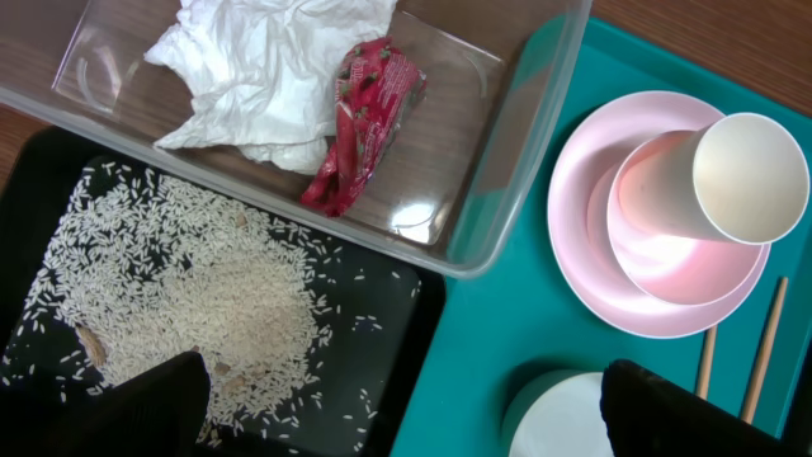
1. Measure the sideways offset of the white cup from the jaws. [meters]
For the white cup: 0.201 m right.
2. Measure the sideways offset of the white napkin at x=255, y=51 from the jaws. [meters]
For the white napkin: 0.096 m left.
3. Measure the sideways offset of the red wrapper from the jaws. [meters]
For the red wrapper: 0.015 m left.
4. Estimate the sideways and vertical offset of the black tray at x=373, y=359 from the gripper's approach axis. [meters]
Move the gripper 0.024 m left and 0.145 m down.
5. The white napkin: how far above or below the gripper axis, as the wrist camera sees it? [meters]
About 0.059 m up.
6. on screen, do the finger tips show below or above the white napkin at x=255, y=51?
The finger tips appear below the white napkin at x=255, y=51 in the camera image.
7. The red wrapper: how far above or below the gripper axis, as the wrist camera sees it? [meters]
Should be 0.041 m up.
